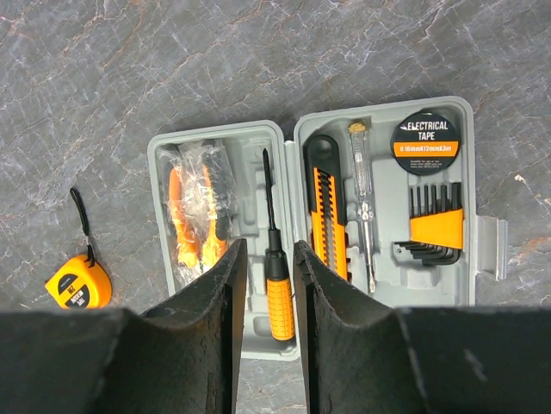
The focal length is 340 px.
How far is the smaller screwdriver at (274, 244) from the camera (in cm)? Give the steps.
Real size ≈ 15.9 cm
Edges: (266, 149), (283, 340)
Apparent size = √((283 - 266)² + (340 - 149)²) = 192 px
Depth = focal length × real size / apparent size = 340 × 15.9 / 192 = 28.2 cm
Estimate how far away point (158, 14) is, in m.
0.290
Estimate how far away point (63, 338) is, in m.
0.033
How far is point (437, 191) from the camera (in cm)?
24.3
